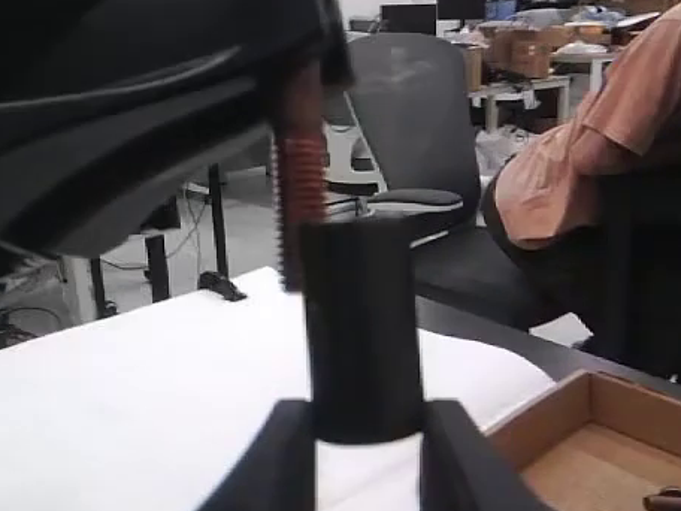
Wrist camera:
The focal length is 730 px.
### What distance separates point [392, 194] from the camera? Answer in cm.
164.6 centimetres

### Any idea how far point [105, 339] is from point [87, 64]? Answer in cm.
64.3 centimetres

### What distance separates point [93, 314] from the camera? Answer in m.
2.099 metres

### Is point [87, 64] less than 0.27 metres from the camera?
yes

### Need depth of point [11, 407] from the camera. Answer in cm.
60.6 centimetres

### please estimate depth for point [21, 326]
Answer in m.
2.518 metres

